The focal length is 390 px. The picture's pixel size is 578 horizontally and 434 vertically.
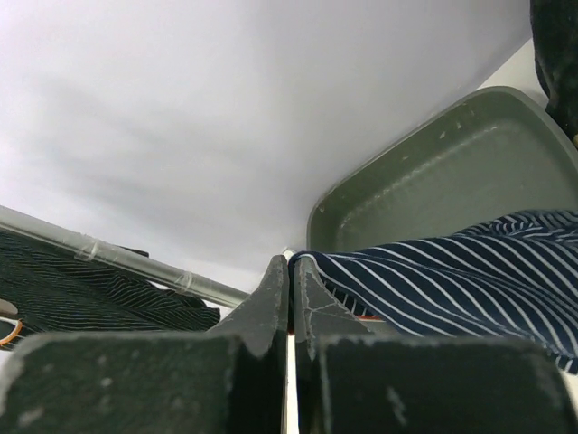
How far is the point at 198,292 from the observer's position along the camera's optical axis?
1.402 feet

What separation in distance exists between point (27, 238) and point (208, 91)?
0.892 feet

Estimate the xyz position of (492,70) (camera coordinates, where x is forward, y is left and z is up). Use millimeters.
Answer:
(582, -308, 221)

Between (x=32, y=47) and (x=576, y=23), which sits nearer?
(x=576, y=23)

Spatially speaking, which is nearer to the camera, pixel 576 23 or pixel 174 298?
pixel 576 23

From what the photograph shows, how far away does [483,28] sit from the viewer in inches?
21.08

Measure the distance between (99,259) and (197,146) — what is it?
0.753 feet

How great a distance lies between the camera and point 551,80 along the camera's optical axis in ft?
1.278

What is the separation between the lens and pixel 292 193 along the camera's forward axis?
0.636 m

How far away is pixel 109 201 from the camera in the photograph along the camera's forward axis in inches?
22.21

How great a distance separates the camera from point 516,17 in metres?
0.536

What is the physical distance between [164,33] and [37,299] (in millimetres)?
315

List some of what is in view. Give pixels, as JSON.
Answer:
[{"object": "navy striped underwear", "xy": [511, 289]}]

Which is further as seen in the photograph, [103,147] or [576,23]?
[103,147]

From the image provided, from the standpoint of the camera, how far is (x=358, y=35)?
1.646ft

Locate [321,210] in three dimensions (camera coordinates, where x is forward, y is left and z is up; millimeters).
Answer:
(638, -54, 11)

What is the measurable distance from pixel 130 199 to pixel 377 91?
391mm

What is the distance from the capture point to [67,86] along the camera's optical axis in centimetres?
46.1
